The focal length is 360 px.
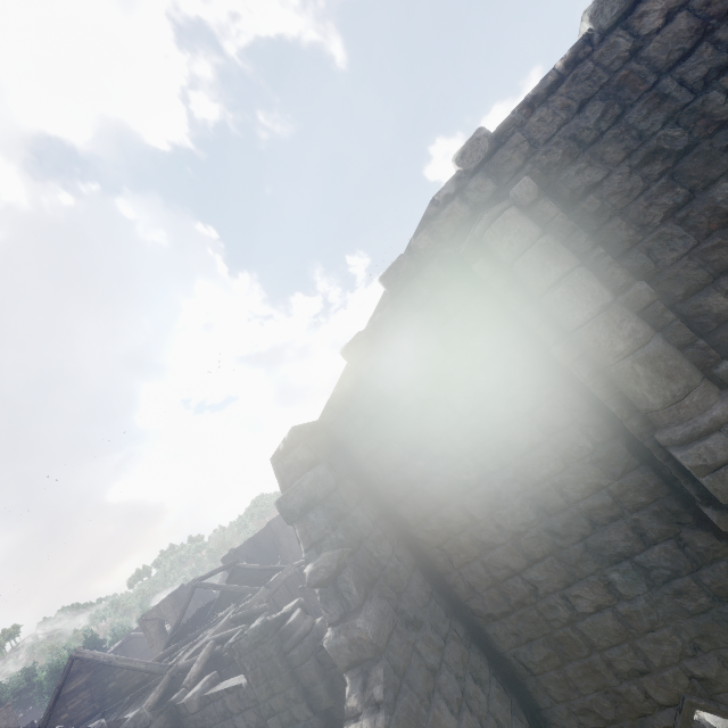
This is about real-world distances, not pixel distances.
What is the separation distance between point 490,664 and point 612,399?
4732 millimetres

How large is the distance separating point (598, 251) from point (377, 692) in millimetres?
6177

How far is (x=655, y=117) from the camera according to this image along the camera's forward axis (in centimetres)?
470

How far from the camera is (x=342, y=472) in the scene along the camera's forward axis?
661 cm

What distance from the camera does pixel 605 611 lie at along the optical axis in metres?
5.34

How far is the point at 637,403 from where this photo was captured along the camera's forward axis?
15.3 ft

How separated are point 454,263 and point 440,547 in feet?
15.9

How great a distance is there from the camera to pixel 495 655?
6.06 meters

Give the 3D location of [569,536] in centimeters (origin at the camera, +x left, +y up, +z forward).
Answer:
(-308, -259, 547)

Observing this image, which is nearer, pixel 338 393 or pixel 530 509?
pixel 530 509

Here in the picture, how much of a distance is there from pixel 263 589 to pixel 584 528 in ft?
86.9

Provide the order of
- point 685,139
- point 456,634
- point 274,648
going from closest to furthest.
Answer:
point 685,139, point 456,634, point 274,648

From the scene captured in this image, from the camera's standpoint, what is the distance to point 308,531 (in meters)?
5.71

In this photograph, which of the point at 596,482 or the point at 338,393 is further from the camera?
the point at 338,393

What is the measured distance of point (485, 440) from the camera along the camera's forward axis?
588 cm

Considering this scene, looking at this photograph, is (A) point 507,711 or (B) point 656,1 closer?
(B) point 656,1

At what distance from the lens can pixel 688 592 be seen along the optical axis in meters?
4.91

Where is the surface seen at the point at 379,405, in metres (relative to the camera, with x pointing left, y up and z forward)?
(-0.28, -0.75, 6.61)

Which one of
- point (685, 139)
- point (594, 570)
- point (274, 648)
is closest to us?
point (685, 139)

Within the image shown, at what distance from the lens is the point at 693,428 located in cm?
420

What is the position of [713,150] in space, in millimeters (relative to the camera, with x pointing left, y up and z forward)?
(-4317, 2632, 4492)

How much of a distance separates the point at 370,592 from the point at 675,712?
4.55 meters

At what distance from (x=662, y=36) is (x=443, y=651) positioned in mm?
8840
